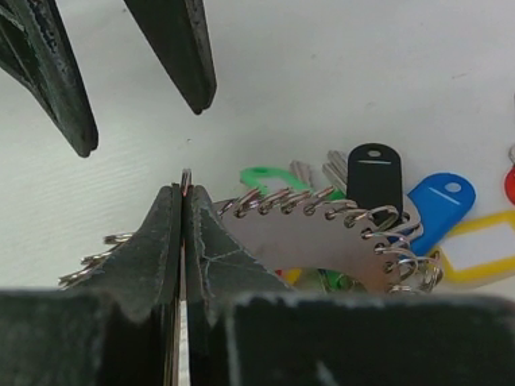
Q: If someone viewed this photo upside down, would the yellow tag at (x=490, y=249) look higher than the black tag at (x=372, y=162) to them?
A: yes
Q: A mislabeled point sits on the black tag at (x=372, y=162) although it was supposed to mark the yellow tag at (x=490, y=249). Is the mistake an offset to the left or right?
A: left
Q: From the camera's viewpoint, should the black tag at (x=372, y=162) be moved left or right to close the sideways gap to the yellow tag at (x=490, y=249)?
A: right
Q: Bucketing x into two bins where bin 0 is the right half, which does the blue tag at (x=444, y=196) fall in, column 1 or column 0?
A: column 0
